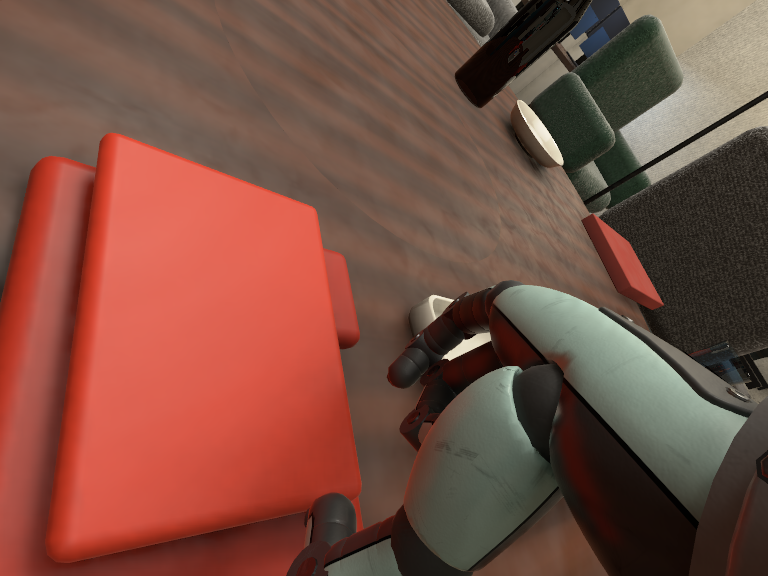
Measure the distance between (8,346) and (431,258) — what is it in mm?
262

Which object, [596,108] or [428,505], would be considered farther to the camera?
[596,108]

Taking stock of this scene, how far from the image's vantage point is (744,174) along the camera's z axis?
1015mm

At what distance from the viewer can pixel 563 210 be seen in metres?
0.744

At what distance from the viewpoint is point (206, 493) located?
4.40 inches

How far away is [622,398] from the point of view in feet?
0.200

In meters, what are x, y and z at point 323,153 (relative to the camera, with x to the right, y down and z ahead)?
(-0.043, -0.095, 0.295)

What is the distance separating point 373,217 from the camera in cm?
30.1

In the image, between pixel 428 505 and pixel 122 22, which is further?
pixel 122 22

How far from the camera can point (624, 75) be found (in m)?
2.486

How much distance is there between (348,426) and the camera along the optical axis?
0.154 meters

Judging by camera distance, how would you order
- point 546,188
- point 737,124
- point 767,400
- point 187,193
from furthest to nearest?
point 737,124 → point 546,188 → point 187,193 → point 767,400

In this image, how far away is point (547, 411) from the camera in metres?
0.071

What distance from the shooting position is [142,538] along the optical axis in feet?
0.326

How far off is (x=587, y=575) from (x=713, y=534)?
1.016ft

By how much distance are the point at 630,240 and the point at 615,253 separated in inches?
19.47

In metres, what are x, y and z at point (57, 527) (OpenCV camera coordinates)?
(-0.071, 0.052, 0.091)

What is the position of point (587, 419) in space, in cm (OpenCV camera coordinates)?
(3.0, 2.0, 6.3)

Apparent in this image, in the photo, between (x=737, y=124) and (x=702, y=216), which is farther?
(x=737, y=124)

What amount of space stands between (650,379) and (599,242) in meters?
0.806

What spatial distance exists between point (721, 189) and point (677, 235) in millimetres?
140

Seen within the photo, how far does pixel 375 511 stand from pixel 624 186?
3.185 metres

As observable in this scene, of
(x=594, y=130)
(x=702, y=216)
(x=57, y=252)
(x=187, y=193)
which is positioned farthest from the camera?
(x=594, y=130)
